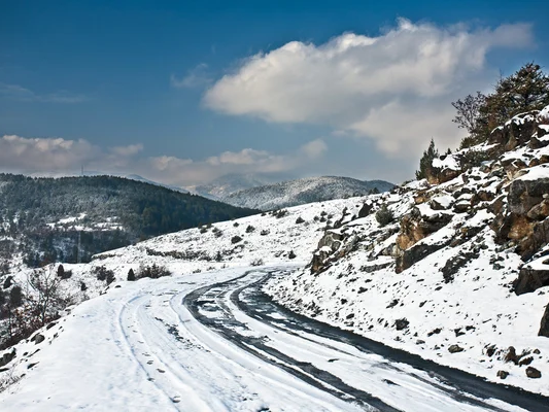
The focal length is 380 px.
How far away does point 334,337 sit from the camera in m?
12.5

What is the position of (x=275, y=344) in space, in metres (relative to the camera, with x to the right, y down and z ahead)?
(0.03, 4.25, 11.51)

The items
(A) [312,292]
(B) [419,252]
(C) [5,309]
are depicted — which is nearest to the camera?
(B) [419,252]

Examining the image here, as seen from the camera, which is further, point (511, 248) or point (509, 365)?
point (511, 248)

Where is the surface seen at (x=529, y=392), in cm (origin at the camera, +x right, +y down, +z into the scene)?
(493, 361, 737)

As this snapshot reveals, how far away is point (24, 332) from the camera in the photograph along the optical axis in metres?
20.9

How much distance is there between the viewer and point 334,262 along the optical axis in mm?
23249

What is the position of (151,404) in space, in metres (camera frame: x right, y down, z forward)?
(-2.32, 3.75, 7.03)

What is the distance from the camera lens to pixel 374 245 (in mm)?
21233

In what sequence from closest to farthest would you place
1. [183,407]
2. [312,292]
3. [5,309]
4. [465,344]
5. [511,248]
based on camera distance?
[183,407] < [465,344] < [511,248] < [312,292] < [5,309]

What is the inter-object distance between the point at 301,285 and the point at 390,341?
11215 millimetres

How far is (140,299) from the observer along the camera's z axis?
841 inches

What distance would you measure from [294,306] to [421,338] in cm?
872

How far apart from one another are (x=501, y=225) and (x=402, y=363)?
7082 millimetres

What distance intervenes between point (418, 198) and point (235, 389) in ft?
55.8

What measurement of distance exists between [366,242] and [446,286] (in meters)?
9.49

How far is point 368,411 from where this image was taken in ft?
22.0

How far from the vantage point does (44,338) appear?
13.7m

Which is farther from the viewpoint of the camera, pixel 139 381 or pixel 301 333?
pixel 301 333

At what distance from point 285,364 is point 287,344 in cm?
196

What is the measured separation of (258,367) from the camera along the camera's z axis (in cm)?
931

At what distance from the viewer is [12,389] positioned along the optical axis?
8.41 m

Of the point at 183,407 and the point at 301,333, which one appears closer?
the point at 183,407
